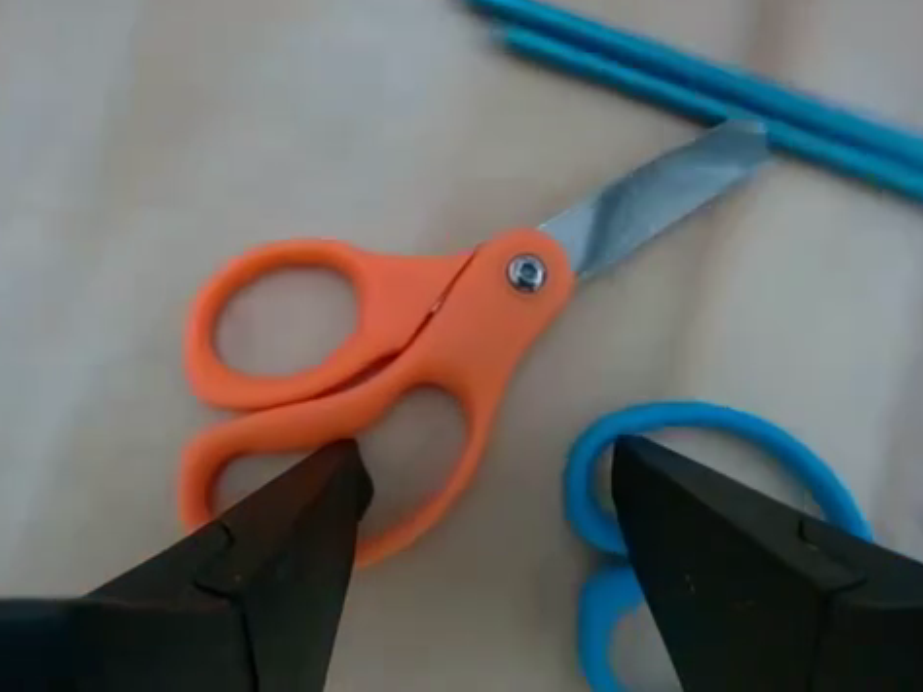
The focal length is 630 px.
- Dragging the mouse pointer from the blue scissors at (612, 597) to the handle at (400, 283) in this image, which way would it move, right or left?
- left
- Suppose a hand passes sideways just in front of the lens, blocking the handle earlier than the blue scissors at (612, 597). From which side, left or right, did it enter?
- left
